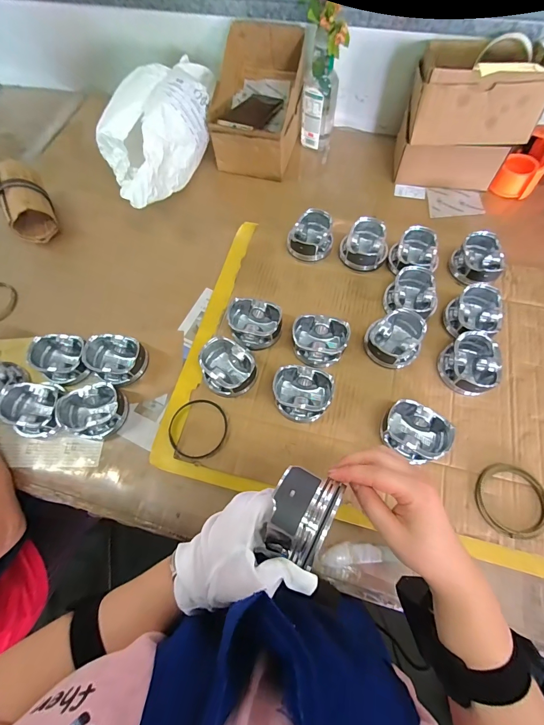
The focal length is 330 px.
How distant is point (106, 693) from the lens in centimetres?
17.6

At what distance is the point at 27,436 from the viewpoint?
0.494m

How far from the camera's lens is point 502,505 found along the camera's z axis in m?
0.441

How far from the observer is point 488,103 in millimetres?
532

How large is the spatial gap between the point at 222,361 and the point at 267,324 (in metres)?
0.098

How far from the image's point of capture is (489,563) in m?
0.418

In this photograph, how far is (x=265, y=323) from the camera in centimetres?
55.9

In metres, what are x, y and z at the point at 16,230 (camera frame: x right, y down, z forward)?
(-0.472, -0.244, 0.609)

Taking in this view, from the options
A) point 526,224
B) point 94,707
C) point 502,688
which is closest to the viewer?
point 94,707

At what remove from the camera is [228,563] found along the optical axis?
25.0cm

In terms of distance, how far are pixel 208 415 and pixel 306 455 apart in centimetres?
15.8

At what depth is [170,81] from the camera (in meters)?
0.606

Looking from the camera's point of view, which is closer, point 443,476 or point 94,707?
point 94,707

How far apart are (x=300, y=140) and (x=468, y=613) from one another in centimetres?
86.0

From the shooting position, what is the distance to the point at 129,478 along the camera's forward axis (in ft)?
1.567

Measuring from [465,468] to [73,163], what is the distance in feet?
3.280

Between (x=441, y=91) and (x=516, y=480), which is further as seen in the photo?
(x=441, y=91)

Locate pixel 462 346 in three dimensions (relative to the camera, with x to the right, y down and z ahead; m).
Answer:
(0.302, -0.025, 0.522)

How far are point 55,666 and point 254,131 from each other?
0.765 m

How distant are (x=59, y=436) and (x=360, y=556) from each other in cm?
46.8

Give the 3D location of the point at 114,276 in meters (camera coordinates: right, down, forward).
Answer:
(-0.314, -0.172, 0.655)

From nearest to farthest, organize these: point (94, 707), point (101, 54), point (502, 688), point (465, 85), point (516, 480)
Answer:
point (94, 707)
point (502, 688)
point (516, 480)
point (465, 85)
point (101, 54)
